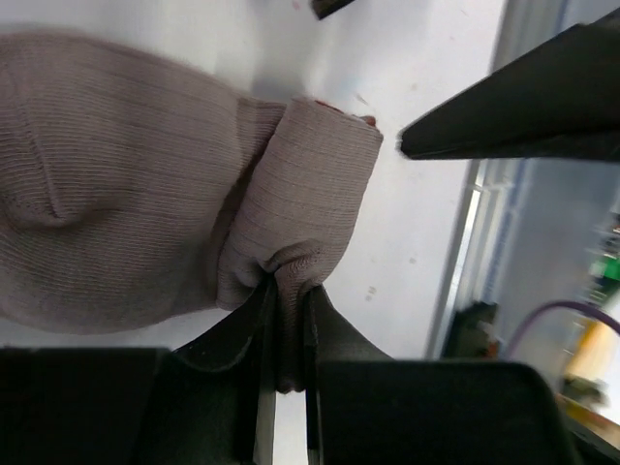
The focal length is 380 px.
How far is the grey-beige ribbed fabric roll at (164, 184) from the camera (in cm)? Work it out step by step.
Actual span ≈ 8.1 cm
Endpoints: (127, 328), (195, 70)
Span in the image = √((195 − 127)² + (328 − 70)²) = 267 px
Distance from the camera = focal length × actual span ÷ span in the image = 380 × 8.1 ÷ 267 = 11.5 cm
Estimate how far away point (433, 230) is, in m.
0.248
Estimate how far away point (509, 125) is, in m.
0.095
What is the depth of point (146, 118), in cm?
10.4
